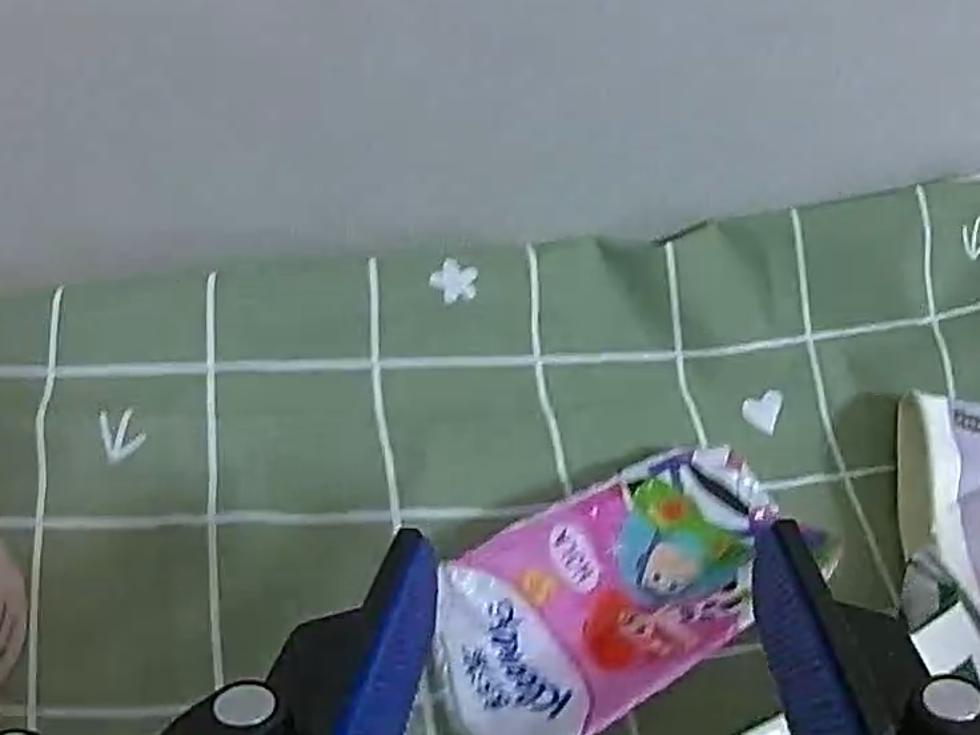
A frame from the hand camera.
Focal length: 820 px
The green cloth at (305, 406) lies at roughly 223 mm from the camera.
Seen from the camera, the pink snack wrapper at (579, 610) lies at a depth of 204 mm.
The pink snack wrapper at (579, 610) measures 55 mm across.
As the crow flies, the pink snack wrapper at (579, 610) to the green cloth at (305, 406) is 96 mm.
